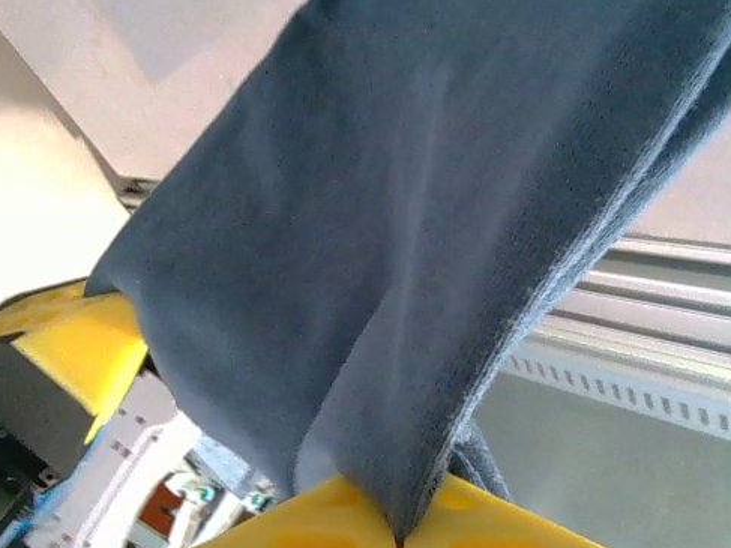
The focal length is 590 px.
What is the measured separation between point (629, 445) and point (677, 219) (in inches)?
9.33

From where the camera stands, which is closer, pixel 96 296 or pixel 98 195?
pixel 96 296

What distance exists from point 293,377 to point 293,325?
0.053ft

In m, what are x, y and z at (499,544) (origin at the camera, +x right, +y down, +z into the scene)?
(0.016, 0.032, 0.069)

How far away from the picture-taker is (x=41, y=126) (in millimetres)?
672

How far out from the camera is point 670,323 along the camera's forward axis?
30.6 centimetres

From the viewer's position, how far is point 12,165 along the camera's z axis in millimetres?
657

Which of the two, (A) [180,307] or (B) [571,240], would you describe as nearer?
(B) [571,240]

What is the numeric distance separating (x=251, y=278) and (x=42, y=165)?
605 millimetres

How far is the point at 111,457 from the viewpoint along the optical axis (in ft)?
1.532

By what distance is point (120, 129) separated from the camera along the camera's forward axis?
58.1 centimetres

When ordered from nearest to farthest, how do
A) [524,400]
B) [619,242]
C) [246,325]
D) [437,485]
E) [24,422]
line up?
[437,485]
[246,325]
[24,422]
[619,242]
[524,400]

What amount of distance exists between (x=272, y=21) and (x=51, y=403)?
226 millimetres

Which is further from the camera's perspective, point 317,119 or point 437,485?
point 317,119

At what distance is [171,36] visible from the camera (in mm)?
401

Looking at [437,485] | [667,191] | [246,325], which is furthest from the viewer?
[667,191]

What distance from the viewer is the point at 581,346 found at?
0.368 metres

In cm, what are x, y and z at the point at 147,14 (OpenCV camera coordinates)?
(-14.4, -17.2, 39.9)

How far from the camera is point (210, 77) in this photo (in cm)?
40.8

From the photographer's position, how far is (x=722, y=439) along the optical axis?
1.153 feet

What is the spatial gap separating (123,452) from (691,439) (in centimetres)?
41.4

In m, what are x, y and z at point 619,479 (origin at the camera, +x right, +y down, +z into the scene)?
(0.208, 0.169, 0.468)

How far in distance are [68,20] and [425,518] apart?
1.721ft
